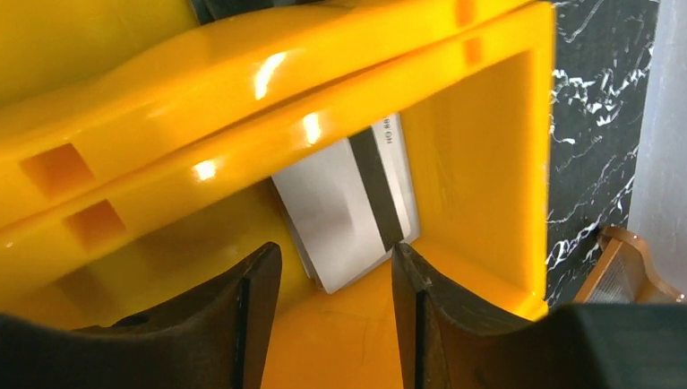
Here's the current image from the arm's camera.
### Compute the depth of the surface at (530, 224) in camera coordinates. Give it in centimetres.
14 cm

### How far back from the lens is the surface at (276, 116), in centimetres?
7 cm

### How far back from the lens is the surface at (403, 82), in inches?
3 in

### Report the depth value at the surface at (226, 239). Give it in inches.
6 in

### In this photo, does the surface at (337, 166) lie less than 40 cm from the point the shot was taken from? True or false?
true

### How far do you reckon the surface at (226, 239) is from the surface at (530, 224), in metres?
0.12 m

